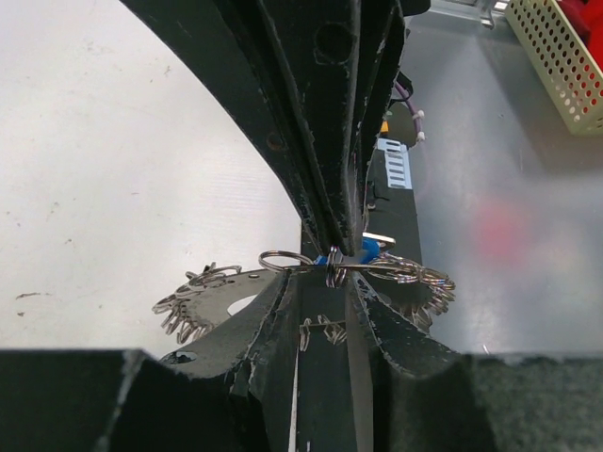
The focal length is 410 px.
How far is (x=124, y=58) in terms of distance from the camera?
489mm

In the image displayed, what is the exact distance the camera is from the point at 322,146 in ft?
0.357

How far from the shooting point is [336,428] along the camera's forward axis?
333mm

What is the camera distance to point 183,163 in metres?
0.432

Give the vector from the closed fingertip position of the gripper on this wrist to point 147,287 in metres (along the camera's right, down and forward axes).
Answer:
(-0.142, 0.034, 0.217)

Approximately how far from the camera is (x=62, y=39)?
0.489 metres

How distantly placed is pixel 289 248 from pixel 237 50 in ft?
1.043

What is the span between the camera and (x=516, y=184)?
1.645 feet

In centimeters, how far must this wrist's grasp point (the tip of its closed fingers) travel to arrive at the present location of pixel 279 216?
27.4

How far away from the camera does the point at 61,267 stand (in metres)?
0.364

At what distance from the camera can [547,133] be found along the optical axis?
0.554 metres

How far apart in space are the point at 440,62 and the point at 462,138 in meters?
0.142

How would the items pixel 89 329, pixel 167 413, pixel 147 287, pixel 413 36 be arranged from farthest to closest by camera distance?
pixel 413 36
pixel 147 287
pixel 89 329
pixel 167 413

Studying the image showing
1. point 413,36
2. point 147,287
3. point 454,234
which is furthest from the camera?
point 413,36

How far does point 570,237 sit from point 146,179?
488 millimetres

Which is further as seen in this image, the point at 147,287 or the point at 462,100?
the point at 462,100

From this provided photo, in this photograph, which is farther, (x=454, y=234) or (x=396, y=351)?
(x=454, y=234)

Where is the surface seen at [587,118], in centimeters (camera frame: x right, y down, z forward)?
(38.7, -14.6, 52.8)

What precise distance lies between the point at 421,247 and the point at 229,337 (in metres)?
0.379

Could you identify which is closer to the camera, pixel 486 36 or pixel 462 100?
pixel 462 100

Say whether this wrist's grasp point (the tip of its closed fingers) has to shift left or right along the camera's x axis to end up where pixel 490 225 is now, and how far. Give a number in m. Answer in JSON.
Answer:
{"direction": "right", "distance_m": 0.214}

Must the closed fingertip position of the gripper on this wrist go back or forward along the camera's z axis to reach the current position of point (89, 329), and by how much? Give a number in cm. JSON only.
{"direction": "forward", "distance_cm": 19.4}

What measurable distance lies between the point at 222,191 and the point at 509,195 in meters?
0.344

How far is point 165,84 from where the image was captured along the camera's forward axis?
48.0cm

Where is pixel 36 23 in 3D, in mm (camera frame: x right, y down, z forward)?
(-309, -237, 494)

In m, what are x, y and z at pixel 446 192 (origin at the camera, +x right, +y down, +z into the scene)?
(0.172, -0.040, 0.477)

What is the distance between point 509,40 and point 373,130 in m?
0.648
